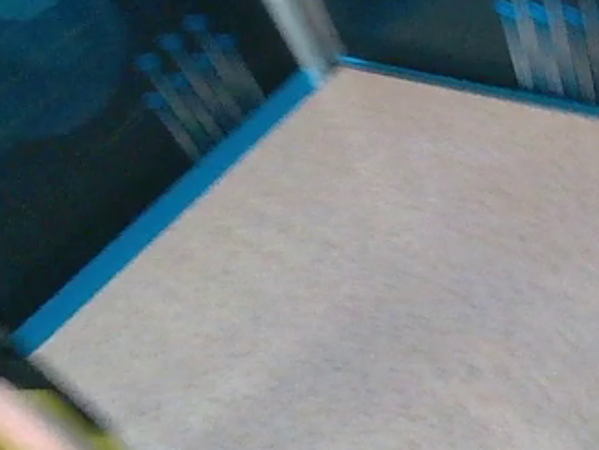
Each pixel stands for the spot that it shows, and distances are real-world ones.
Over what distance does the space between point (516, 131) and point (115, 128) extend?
44.7 centimetres

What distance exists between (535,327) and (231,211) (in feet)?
1.269

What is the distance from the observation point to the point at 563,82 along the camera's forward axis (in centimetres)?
67.7

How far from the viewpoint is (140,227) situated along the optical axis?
2.844ft

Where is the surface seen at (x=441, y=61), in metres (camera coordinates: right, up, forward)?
(0.160, 0.183, 0.806)

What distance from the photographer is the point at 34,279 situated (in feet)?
2.751

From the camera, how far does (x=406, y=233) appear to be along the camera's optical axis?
0.642m

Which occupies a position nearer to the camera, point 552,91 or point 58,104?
point 552,91

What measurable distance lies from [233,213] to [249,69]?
0.227 metres

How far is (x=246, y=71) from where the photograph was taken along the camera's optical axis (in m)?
0.924

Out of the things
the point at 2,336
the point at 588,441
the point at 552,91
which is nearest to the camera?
the point at 2,336

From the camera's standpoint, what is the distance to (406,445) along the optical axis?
19.29 inches

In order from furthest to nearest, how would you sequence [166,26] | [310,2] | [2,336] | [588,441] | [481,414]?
[310,2]
[166,26]
[481,414]
[588,441]
[2,336]

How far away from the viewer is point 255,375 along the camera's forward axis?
605mm

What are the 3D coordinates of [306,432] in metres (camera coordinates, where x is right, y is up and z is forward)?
(0.006, -0.155, 0.538)

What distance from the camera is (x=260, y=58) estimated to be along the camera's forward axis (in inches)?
36.69

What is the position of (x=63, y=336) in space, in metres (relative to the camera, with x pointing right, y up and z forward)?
(-0.240, -0.116, 0.772)

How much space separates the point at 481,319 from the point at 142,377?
1.037 feet

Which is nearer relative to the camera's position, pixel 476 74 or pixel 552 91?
pixel 552 91

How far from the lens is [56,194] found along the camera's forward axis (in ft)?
2.717

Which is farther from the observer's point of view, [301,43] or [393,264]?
[301,43]

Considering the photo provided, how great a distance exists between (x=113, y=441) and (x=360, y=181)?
529mm

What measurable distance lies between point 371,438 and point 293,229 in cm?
26.5
